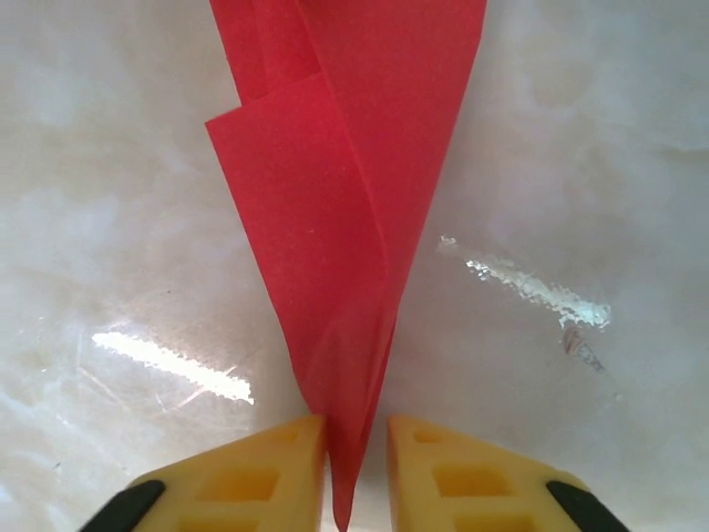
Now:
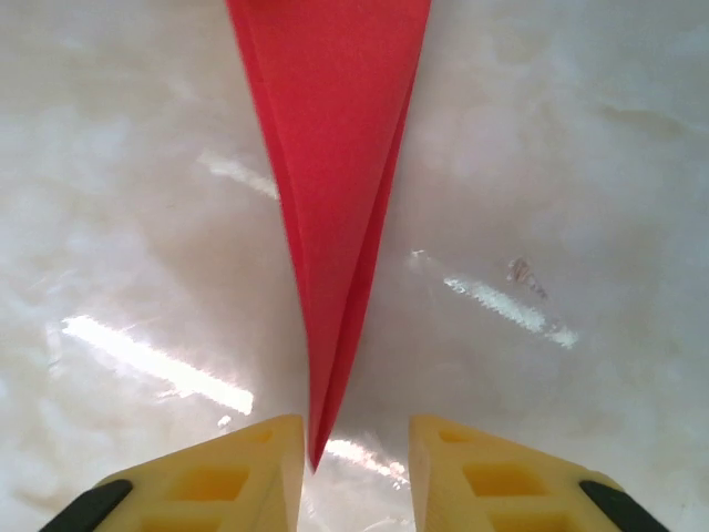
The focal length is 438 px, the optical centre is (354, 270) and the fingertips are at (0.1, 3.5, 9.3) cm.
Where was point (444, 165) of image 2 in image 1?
[479, 226]
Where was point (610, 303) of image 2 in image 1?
[679, 371]
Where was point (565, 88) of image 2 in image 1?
[617, 129]
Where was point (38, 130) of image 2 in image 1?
[19, 216]
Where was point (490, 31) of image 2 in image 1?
[526, 71]
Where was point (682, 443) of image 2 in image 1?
out of view
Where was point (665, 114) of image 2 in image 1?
out of view
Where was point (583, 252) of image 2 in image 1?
[645, 316]
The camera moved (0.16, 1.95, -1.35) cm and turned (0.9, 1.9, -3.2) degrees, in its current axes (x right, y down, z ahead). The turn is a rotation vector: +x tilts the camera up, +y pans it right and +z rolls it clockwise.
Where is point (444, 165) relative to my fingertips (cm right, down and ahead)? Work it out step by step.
Match in image 1: (479, 226)
Lens distortion: small
Without the rotation = (479, 226) rotated by (-0.9, -1.9, 3.2) degrees = (465, 240)
Parallax in y = 240 - 165 = 75 px
Pixels from centre = 240 - 270 = -30 px
Depth = (focal length · move down - pixels from centre · move ahead) / parallax = (438 · 1.95 - (-30) · (-1.35)) / 75 = (854.1 - 40.5) / 75 = 813.6 / 75 = 10.8 cm
Right of the camera = (x - centre x) · depth / focal length = (444 - 354) · 10.8 / 438 = 2.2 cm
Down from the camera = (y - centre y) · depth / focal length = (165 - 270) · 10.8 / 438 = -2.6 cm
From the fingertips = (right, down, depth) - fingertips = (2.2, -2.6, 10.8) - (0.1, 3.5, 9.3) = (2.1, -6.1, 1.5) cm
Between the fingers? no
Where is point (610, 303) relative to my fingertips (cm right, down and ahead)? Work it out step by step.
Match in image 1: (679, 371)
Lens distortion: small
Without the rotation = (679, 371) rotated by (-0.9, -1.9, 3.2) degrees = (652, 393)
Parallax in y = 393 - 303 = 90 px
Pixels from centre = 393 - 270 = 123 px
Depth = (focal length · move down - pixels from centre · move ahead) / parallax = (438 · 1.95 - 123 · (-1.35)) / 90 = (854.1 - (-166.05)) / 90 = 1020.15 / 90 = 11.3 cm
Right of the camera = (x - centre x) · depth / focal length = (610 - 354) · 11.3 / 438 = 6.6 cm
Down from the camera = (y - centre y) · depth / focal length = (303 - 270) · 11.3 / 438 = 0.9 cm
From the fingertips = (right, down, depth) - fingertips = (6.6, 0.9, 11.3) - (0.1, 3.5, 9.3) = (6.5, -2.6, 2.0) cm
Between the fingers? no
